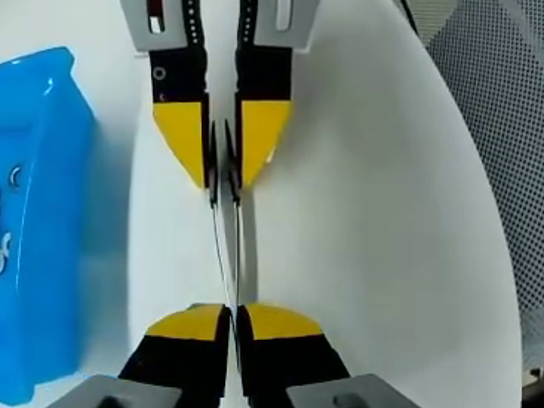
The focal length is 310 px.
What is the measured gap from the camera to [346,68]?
0.628ft

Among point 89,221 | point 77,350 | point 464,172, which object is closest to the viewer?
point 77,350

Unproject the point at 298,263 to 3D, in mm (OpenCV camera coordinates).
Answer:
(13, 28, 146)

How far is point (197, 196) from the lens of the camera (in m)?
0.153

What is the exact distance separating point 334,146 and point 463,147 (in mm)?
92

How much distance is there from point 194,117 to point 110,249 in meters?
0.078

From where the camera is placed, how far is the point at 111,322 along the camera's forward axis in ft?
0.419

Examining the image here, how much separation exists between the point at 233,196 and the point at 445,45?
28.7 centimetres

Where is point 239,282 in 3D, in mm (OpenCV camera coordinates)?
(-14, 36, 141)

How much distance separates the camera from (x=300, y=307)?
0.139m

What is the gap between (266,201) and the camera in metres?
0.156

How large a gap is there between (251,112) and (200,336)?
88 mm

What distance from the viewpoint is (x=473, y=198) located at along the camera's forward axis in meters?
0.164

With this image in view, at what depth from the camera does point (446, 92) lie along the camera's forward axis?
0.631 feet

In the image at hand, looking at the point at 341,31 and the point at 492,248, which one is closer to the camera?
the point at 492,248

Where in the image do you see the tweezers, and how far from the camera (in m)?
(229,229), 0.149 m

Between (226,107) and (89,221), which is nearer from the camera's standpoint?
(89,221)

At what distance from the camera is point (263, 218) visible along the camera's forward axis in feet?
0.499
